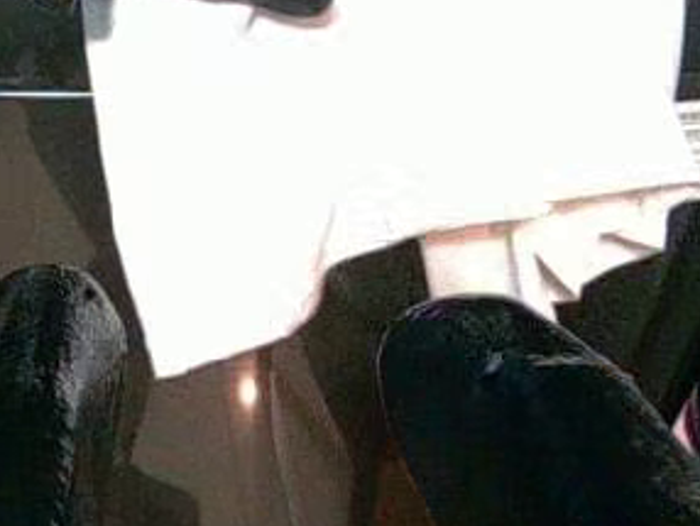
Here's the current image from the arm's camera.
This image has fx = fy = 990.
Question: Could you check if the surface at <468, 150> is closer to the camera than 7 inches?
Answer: No

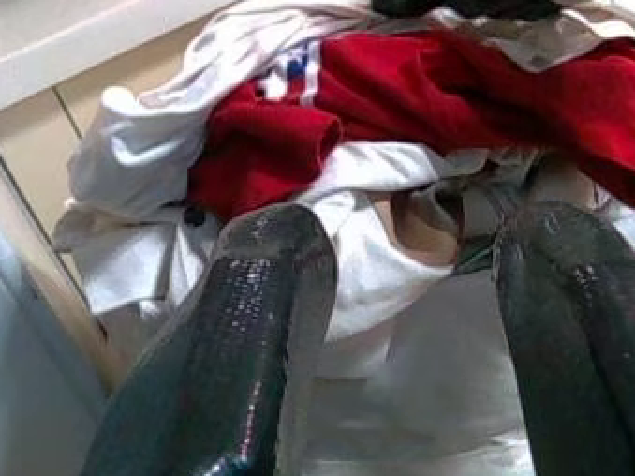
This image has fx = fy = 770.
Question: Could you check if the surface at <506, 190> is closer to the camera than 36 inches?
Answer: Yes

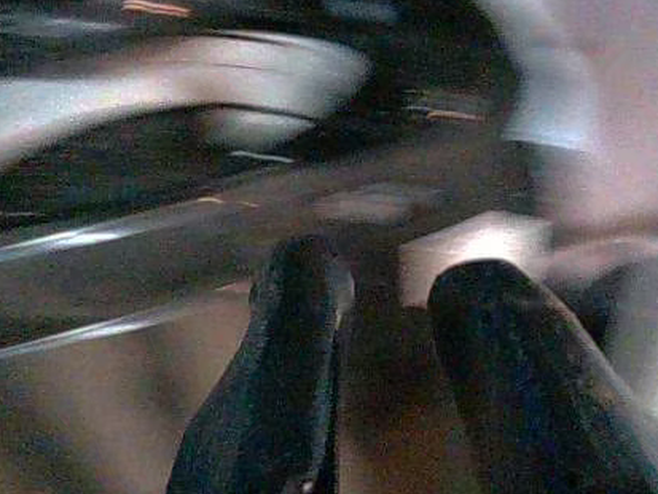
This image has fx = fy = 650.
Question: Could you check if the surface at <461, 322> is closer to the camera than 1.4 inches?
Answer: No

